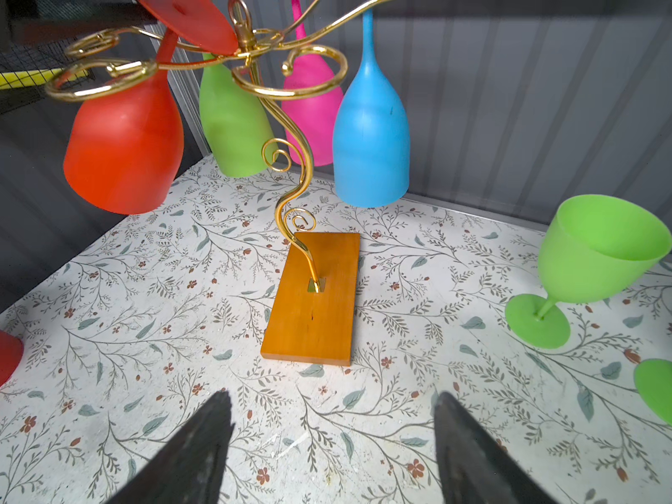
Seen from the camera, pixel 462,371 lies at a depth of 354 millimeters.
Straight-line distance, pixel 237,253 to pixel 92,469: 322 millimeters.
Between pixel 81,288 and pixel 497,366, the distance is 690 millimeters.
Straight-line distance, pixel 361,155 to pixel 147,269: 476 millimeters.
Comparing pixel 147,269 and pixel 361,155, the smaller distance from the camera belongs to pixel 361,155.
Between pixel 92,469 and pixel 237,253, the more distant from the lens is pixel 237,253.
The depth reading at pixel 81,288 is 514 millimeters.
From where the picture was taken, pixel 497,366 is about 353 millimeters away.
